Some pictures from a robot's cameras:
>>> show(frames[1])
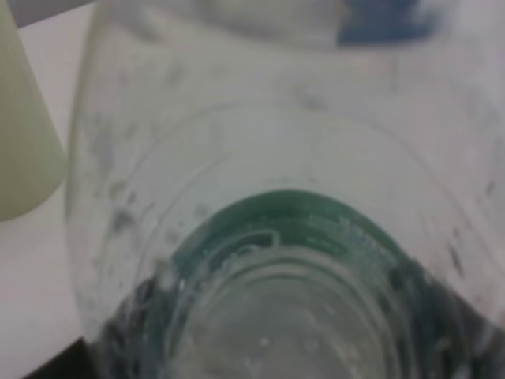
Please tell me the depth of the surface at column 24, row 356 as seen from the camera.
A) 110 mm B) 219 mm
A
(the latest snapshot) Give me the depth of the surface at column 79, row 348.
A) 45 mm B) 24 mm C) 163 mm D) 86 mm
D
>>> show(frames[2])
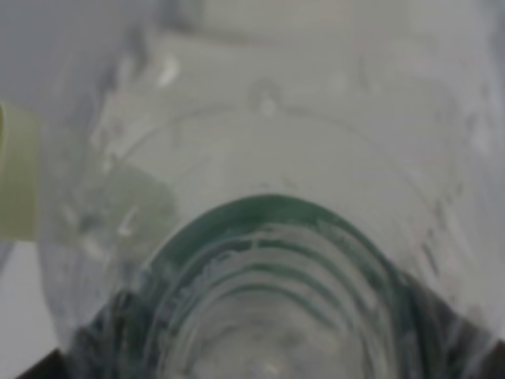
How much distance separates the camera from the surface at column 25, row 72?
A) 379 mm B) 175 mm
A
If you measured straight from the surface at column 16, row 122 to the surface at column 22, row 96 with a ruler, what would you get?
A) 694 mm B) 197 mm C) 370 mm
B
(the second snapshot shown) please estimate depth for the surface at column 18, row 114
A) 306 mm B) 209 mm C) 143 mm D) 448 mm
B
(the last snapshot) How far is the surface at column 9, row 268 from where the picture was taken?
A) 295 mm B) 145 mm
A
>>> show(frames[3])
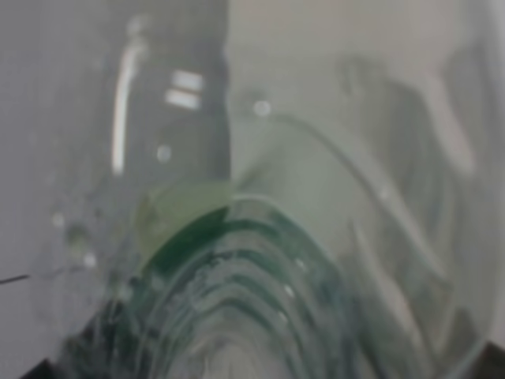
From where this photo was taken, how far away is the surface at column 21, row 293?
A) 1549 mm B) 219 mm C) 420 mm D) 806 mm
C
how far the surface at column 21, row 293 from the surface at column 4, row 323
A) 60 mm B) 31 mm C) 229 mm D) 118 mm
B
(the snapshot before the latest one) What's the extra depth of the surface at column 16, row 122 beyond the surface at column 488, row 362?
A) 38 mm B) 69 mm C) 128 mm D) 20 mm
C
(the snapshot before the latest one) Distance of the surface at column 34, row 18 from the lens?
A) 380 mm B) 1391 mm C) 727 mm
A
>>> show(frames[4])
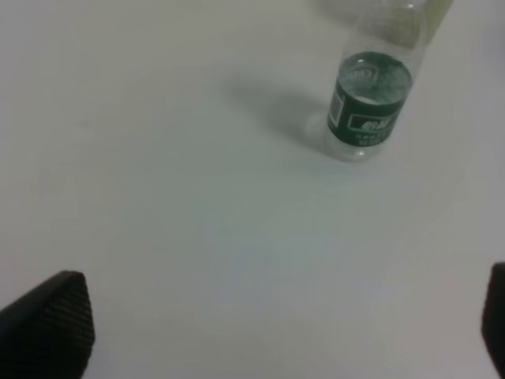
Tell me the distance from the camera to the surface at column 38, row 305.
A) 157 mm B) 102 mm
B
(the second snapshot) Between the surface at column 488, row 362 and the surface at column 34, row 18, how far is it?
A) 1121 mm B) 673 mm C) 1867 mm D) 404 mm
D
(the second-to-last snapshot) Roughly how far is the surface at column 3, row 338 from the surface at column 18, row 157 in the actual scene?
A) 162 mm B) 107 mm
A
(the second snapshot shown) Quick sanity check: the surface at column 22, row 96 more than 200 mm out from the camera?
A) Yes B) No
A
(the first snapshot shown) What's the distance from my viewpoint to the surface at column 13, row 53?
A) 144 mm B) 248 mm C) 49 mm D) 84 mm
A
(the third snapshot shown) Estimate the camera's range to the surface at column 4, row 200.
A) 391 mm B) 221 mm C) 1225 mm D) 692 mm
A
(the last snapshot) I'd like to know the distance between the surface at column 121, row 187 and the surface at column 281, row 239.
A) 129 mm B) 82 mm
A
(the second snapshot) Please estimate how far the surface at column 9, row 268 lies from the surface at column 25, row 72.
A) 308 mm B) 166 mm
B
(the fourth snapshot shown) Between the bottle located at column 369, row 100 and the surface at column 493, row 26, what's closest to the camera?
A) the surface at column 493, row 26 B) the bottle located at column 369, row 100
B
